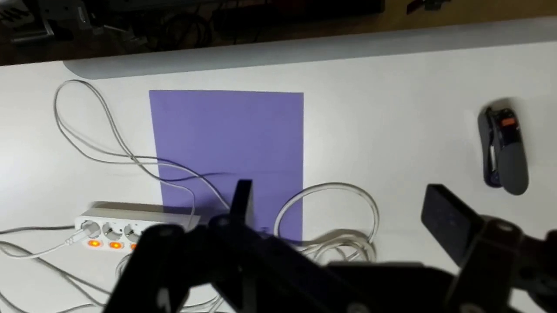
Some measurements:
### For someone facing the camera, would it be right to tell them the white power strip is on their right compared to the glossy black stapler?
yes

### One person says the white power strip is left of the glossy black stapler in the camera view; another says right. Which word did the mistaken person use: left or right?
right

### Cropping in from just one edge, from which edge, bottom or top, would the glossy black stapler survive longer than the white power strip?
bottom

